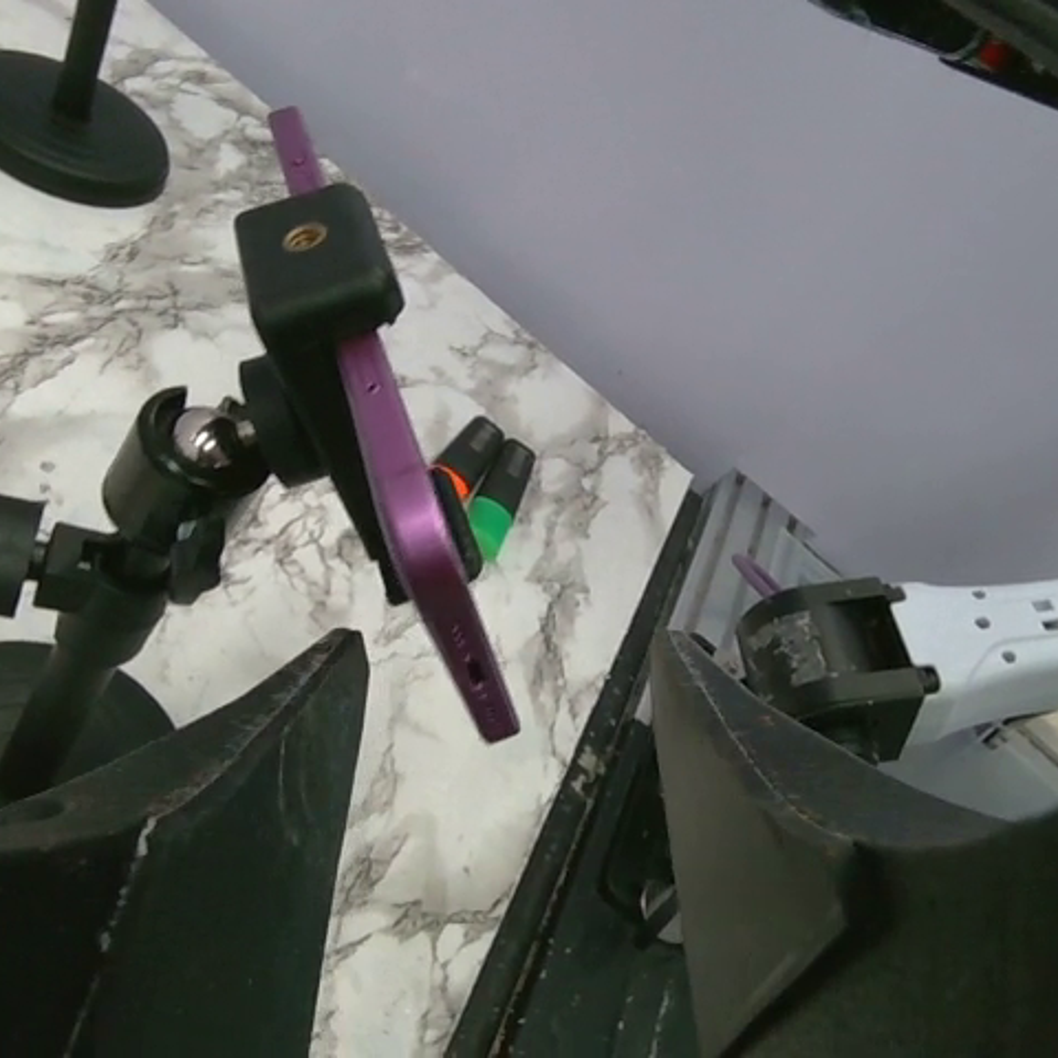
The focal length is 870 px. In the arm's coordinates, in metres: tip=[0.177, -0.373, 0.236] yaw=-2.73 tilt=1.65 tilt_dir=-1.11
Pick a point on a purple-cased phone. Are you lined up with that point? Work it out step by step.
Purple-cased phone: at (415, 530)
Going straight down, the gripper lands at: (154, 1001)
Error right in the picture ~ -0.029 m, ignoring height (the point only appears right of the landing spot because of the viewpoint)
Error up in the picture ~ -0.009 m, ignoring height (the point only appears above the landing spot because of the viewpoint)
Picture right, in the arm's axes = (cos(yaw), sin(yaw)) = (cos(-2.73), sin(-2.73)) = (-0.916, -0.400)
Picture up, in the arm's axes = (-sin(yaw), cos(yaw)) = (0.400, -0.916)
Move = error right * picture right + error up * picture up = -0.029 * (-0.916, -0.400) + (-0.009) * (0.400, -0.916) = (0.023, 0.020) m
Target = tip + move = (0.177, -0.373) + (0.023, 0.020) = (0.200, -0.353) m
Length of the move = sqrt(0.023**2 + 0.020**2) = 0.030 m
Lined up (within 0.02 m)? 0.030 >= 0.02, so no
